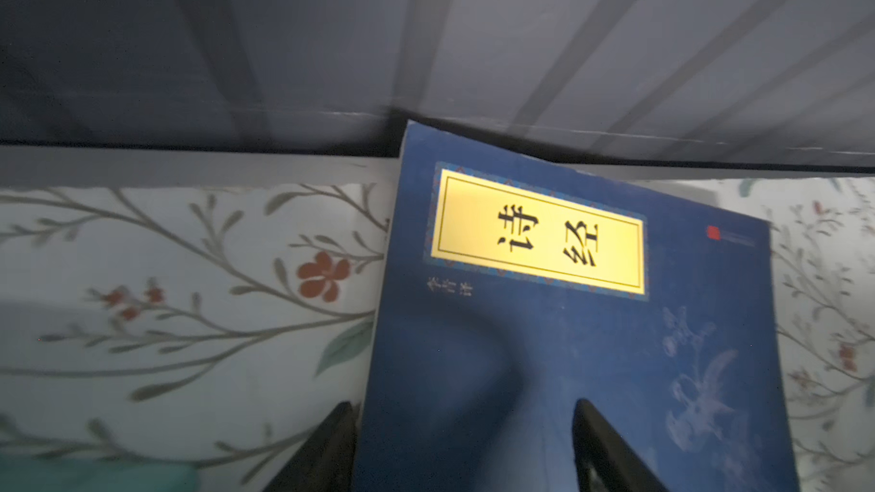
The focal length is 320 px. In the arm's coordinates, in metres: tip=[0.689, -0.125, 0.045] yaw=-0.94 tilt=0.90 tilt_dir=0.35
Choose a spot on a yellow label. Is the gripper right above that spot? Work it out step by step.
Yellow label: at (511, 228)
Where the gripper would land: (458, 415)
Error right in the picture: about 0.018 m
Error up in the picture: about 0.057 m
Picture right, in the arm's axes = (cos(yaw), sin(yaw)) = (cos(-0.94), sin(-0.94)) = (0.590, -0.808)
Picture up, in the arm's axes = (-sin(yaw), cos(yaw)) = (0.808, 0.590)
Move = error right * picture right + error up * picture up = 0.018 * (0.590, -0.808) + 0.057 * (0.808, 0.590) = (0.057, 0.019) m
New position = tip + move = (0.689, -0.125) + (0.057, 0.019) = (0.746, -0.106) m
Length of the move = sqrt(0.057^2 + 0.019^2) = 0.060 m
Lined up (within 0.02 m)? 0.060 >= 0.02, so no
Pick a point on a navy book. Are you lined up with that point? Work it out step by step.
Navy book: at (565, 286)
Where the gripper would land: (458, 415)
Error right in the picture: about 0.041 m
Error up in the picture: about 0.039 m
Picture right, in the arm's axes = (cos(yaw), sin(yaw)) = (cos(-0.94), sin(-0.94)) = (0.590, -0.808)
Picture up, in the arm's axes = (-sin(yaw), cos(yaw)) = (0.808, 0.590)
Move = error right * picture right + error up * picture up = 0.041 * (0.590, -0.808) + 0.039 * (0.808, 0.590) = (0.056, -0.010) m
New position = tip + move = (0.689, -0.125) + (0.056, -0.010) = (0.745, -0.135) m
Length of the move = sqrt(0.056^2 + (-0.010)^2) = 0.057 m
Lined up (within 0.02 m)? 0.057 >= 0.02, so no
